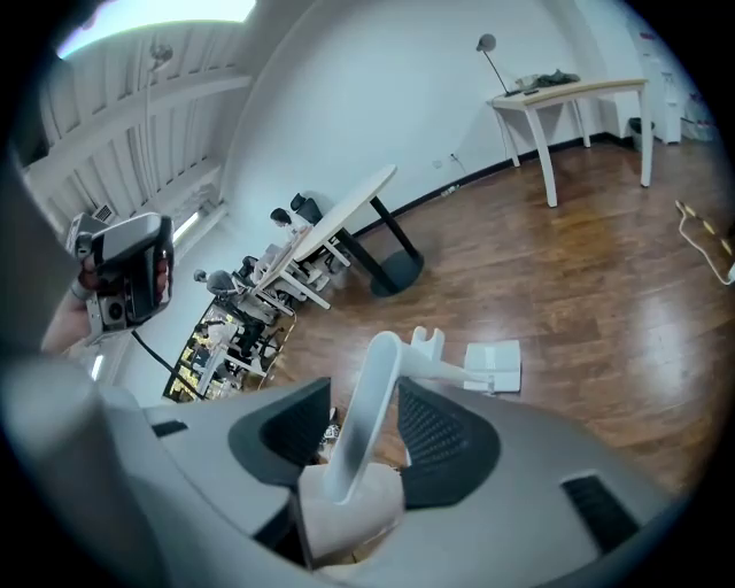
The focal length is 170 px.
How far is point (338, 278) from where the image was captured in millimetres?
2399

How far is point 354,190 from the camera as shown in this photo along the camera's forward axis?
1.414 metres

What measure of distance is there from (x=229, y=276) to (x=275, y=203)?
1.556 m

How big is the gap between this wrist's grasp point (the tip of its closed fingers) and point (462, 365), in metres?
0.870

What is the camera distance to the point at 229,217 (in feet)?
11.035

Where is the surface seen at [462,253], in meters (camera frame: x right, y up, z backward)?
(0.719, 0.284, -1.182)

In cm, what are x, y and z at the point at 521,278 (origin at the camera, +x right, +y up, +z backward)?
(87.0, 7.0, -77.3)

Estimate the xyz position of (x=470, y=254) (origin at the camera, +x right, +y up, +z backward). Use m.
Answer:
(0.751, 0.265, -1.124)

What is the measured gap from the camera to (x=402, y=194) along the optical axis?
207.1 cm

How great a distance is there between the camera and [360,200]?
85.0cm

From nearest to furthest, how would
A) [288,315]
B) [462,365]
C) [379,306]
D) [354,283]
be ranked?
[462,365] → [379,306] → [354,283] → [288,315]

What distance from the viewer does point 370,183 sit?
3.460ft

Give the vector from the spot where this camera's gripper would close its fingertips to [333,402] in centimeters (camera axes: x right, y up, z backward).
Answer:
(-23.3, -77.1, -103.1)

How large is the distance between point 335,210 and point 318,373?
140.9cm

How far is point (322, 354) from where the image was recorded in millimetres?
1583

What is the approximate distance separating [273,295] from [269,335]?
67.7cm

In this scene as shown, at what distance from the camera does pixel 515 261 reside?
85.0 centimetres

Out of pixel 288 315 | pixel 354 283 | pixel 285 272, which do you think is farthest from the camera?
pixel 288 315

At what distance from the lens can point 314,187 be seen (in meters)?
2.316

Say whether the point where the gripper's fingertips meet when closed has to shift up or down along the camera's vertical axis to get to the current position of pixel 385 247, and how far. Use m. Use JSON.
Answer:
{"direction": "up", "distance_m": 0.574}

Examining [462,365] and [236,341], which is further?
[236,341]

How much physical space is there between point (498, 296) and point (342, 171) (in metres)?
2.266

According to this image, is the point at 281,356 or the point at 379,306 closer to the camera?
the point at 379,306

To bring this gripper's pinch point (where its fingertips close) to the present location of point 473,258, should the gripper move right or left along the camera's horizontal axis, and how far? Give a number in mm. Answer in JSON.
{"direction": "right", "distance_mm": 755}

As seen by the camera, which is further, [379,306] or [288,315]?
[288,315]

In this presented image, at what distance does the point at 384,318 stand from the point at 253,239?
4.142 metres

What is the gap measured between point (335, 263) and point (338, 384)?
200.6 cm
